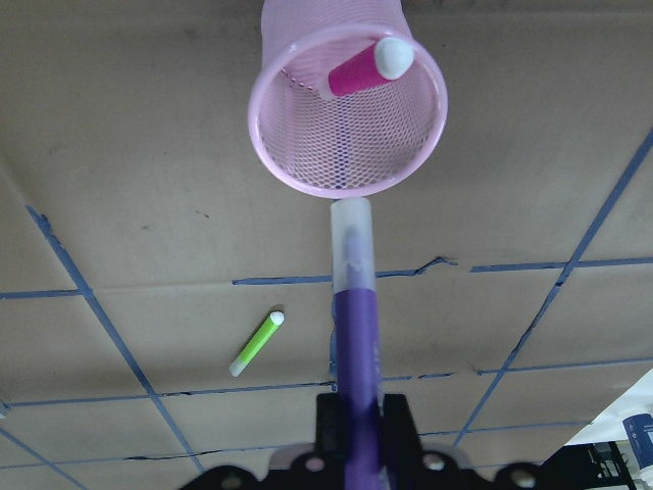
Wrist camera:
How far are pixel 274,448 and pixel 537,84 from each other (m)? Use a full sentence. The distance of pixel 274,448 from pixel 537,84 is about 0.731 meters.
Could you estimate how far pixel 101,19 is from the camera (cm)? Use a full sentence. The estimated depth of pixel 101,19 from the camera is 26.2 centimeters.
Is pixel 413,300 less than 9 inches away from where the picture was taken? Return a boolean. False
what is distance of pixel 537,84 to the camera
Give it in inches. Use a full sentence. The z-distance from the camera to pixel 537,84 is 12.4 inches.
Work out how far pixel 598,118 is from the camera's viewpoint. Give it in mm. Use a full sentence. The depth of pixel 598,118 is 341 millimeters.
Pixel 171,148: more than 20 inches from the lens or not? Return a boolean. False
